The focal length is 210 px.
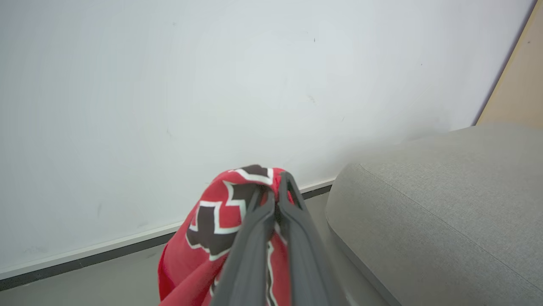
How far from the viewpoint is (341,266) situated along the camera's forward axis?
647mm

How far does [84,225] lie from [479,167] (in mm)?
1013

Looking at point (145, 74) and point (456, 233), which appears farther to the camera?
point (145, 74)

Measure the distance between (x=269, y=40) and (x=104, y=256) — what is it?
0.773 m

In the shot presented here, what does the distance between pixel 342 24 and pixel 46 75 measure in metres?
0.710

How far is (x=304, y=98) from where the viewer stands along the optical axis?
2.147ft

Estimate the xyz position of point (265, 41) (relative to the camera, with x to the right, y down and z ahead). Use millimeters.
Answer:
(-16, -306, 518)

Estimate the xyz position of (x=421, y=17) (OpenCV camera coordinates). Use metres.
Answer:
(0.525, -0.512, 0.698)

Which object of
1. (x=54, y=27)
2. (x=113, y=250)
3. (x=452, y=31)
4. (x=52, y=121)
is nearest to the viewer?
(x=54, y=27)

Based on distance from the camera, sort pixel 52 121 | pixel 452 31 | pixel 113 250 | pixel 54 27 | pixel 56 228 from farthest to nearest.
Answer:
pixel 452 31 > pixel 113 250 > pixel 56 228 > pixel 52 121 > pixel 54 27

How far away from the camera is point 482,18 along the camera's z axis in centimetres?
84.6

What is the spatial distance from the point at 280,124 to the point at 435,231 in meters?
0.472

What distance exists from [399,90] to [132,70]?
92.9 centimetres

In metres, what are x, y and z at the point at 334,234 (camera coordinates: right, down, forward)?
(0.197, 0.227, 0.647)

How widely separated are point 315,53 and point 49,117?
2.135 feet

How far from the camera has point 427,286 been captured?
39.3 centimetres

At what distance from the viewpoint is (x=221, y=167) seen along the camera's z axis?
2.097 ft

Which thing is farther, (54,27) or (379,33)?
(379,33)

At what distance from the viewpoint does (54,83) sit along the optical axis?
373mm

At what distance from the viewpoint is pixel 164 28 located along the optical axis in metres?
0.414

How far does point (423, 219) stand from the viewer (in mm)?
407

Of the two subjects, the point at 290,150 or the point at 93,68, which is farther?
the point at 290,150

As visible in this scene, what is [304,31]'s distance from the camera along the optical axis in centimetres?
54.9
